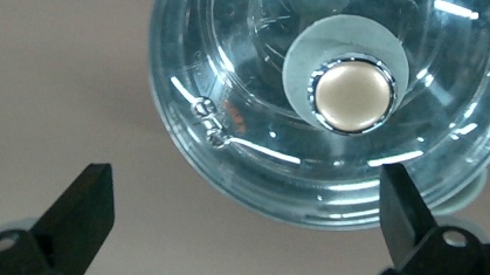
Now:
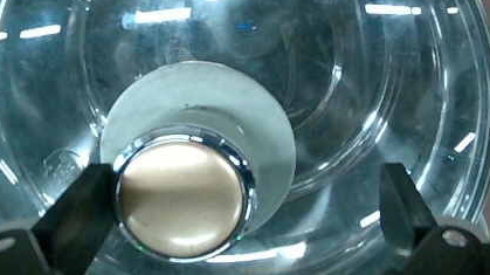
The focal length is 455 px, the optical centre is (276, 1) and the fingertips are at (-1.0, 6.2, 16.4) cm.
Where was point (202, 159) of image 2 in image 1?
[369, 71]
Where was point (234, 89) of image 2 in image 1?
[378, 33]
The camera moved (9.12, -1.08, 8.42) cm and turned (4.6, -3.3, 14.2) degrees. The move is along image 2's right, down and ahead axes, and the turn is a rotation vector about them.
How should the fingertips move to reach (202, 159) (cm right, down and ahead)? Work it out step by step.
In image 1: (369, 71)
Lens distortion: small
Corrected for the turn = (369, 71) rotated by (-4.6, 3.3, -14.2) degrees = (417, 81)
Disparity in x = 417 - 202 = 215 px
Pixels from centre = 417 - 276 = 141 px
Depth = (focal length * move right - pixels from centre * move ahead) / disparity = (455 * 9.12 - 141 * 8.42) / 215 = (4149.6 - 1187.22) / 215 = 2962.38 / 215 = 13.8 cm
Right of the camera = (x - centre x) * depth / focal length = (202 - 276) * 13.8 / 455 = -2.2 cm
Down from the camera = (y - centre y) * depth / focal length = (159 - 1) * 13.8 / 455 = 4.8 cm
Offset = (right, down, depth) - fingertips = (-2.2, 4.8, 13.8) - (-1.0, 6.2, 16.4) = (-1.2, -1.4, -2.6) cm
Between the fingers? maybe
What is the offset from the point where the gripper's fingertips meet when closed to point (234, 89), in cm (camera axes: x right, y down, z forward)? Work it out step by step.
In image 1: (378, 33)
Lens distortion: small
Corrected for the turn = (378, 33) rotated by (-4.6, 3.3, -14.2) degrees = (416, 40)
Disparity in x = 416 - 234 = 182 px
Pixels from centre = 416 - 276 = 140 px
Depth = (focal length * move right - pixels from centre * move ahead) / disparity = (455 * 9.12 - 140 * 8.42) / 182 = (4149.6 - 1178.8) / 182 = 2970.8 / 182 = 16.3 cm
Right of the camera = (x - centre x) * depth / focal length = (234 - 276) * 16.3 / 455 = -1.5 cm
Down from the camera = (y - centre y) * depth / focal length = (89 - 1) * 16.3 / 455 = 3.2 cm
Offset = (right, down, depth) - fingertips = (-1.5, 3.2, 16.3) - (-1.0, 6.2, 16.4) = (-0.5, -3.0, -0.1) cm
Between the fingers? no
